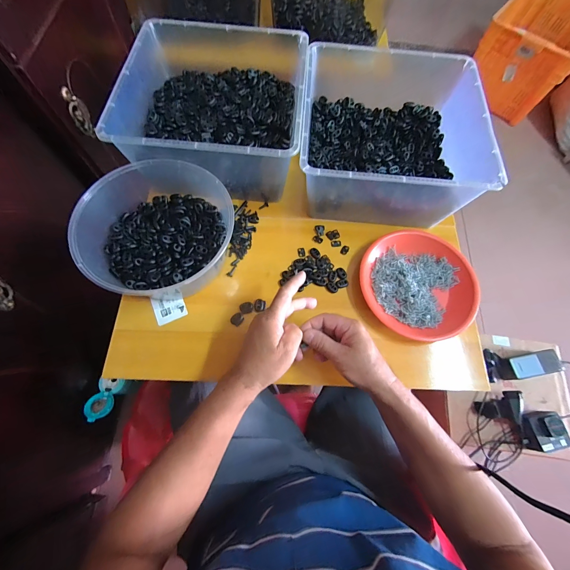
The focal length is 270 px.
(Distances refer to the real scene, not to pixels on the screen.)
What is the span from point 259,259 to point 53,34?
497 millimetres

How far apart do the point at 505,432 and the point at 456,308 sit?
0.450 m

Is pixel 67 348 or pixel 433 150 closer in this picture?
pixel 433 150

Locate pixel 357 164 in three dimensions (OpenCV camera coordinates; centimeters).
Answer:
(13.6, -22.8, 51.8)

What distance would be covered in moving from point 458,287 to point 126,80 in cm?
65.7

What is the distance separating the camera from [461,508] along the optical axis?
319mm

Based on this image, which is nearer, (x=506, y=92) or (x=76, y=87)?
(x=76, y=87)

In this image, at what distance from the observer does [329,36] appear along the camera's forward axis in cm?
65.7

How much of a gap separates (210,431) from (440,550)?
395mm

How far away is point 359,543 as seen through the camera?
284 mm

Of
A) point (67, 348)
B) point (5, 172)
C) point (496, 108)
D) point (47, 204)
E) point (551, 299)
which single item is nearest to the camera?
point (5, 172)

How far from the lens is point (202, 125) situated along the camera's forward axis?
508mm

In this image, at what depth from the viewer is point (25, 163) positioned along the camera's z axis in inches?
19.25

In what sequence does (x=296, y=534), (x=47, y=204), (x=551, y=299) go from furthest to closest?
(x=551, y=299), (x=47, y=204), (x=296, y=534)

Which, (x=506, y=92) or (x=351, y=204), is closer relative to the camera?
(x=351, y=204)

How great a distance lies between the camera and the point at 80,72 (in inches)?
20.20

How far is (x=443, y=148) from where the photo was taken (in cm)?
53.6

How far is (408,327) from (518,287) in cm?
129.4

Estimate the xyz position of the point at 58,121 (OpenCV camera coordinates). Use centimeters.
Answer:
(-40.3, -29.0, 48.6)

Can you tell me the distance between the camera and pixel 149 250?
1.491 ft

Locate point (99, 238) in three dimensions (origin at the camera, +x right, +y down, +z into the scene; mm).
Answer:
(-294, -74, 434)

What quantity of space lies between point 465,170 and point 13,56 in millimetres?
709

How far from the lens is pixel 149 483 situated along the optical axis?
29.9cm
